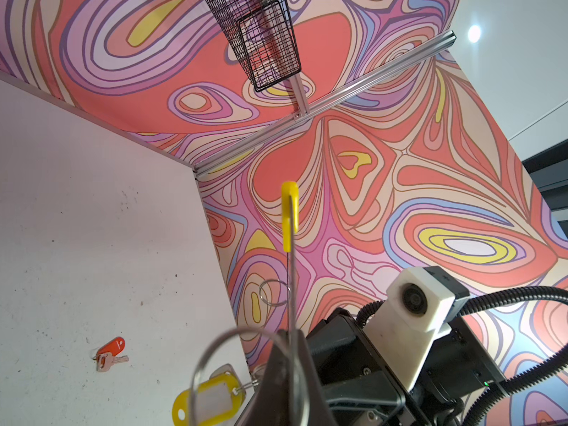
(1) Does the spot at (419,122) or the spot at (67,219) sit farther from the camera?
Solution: the spot at (419,122)
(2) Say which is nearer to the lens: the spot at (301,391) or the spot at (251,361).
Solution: the spot at (301,391)
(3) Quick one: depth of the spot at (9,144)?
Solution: about 37.2cm
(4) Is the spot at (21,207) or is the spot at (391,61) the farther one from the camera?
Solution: the spot at (391,61)
